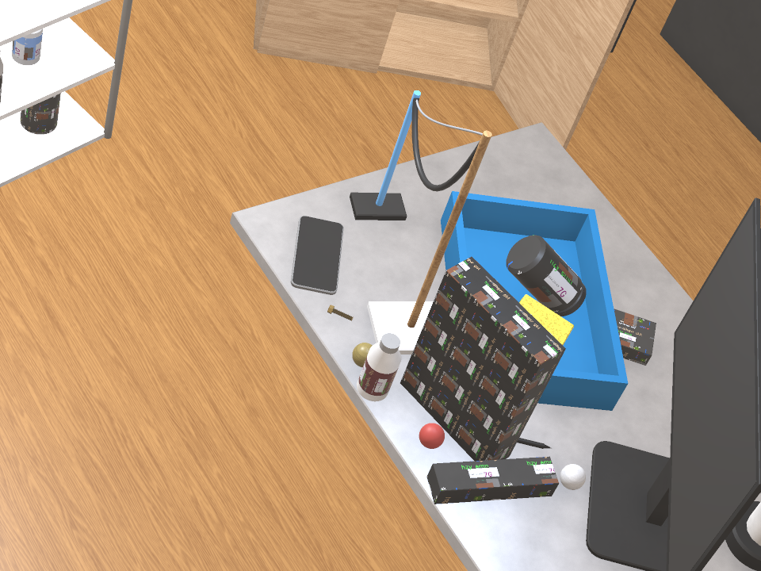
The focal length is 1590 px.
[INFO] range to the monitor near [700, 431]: 2.27 m
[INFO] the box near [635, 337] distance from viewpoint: 2.67 m
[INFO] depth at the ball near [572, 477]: 2.44 m
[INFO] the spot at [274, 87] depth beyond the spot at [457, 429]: 1.41 m
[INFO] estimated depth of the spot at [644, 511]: 2.47 m
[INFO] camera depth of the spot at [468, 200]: 2.73 m
